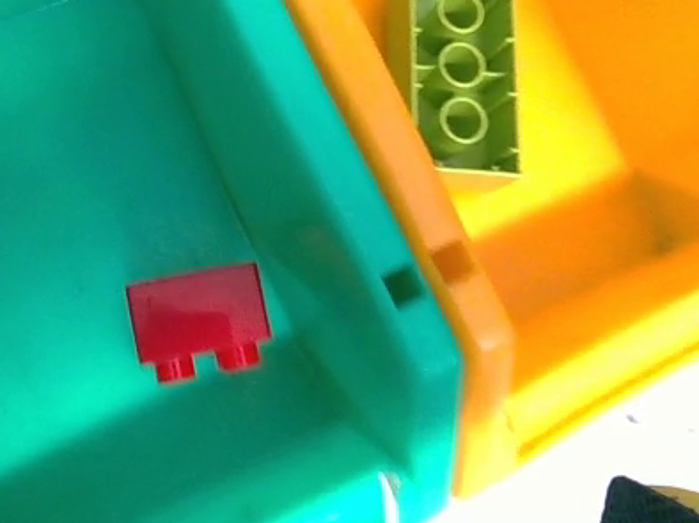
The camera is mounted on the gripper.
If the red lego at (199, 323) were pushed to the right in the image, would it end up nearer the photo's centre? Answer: yes
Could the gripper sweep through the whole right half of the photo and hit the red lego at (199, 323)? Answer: no
